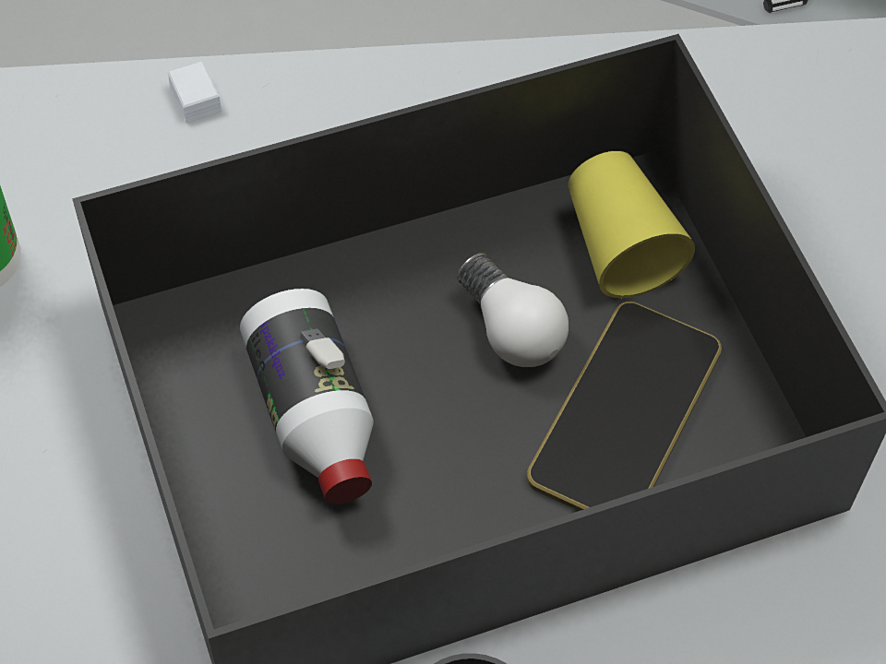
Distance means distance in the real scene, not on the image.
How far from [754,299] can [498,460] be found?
19.6 centimetres

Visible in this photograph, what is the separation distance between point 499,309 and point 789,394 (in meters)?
0.193

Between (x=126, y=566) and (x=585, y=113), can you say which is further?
(x=585, y=113)

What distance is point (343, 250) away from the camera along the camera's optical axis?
119.9 centimetres

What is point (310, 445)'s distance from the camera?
3.503 feet

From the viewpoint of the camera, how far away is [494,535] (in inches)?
42.86

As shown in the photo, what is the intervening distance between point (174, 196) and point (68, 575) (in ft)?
0.788

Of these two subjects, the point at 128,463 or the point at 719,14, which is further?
the point at 719,14

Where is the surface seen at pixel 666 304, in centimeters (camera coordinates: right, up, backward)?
(14.8, 1.8, -117.9)

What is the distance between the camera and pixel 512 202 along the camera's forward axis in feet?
4.009

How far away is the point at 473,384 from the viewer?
1.145 meters

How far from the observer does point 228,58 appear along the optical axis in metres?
1.290

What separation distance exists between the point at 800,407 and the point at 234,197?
381 mm

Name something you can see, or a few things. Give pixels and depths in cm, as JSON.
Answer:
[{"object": "cup", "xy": [625, 223], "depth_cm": 113.6}, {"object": "phone", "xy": [624, 409], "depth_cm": 112.7}]

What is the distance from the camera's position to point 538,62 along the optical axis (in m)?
1.292

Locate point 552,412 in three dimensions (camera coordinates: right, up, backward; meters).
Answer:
(0.070, -0.051, -1.135)

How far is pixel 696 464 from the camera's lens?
111.7cm

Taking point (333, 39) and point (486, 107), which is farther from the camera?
point (333, 39)
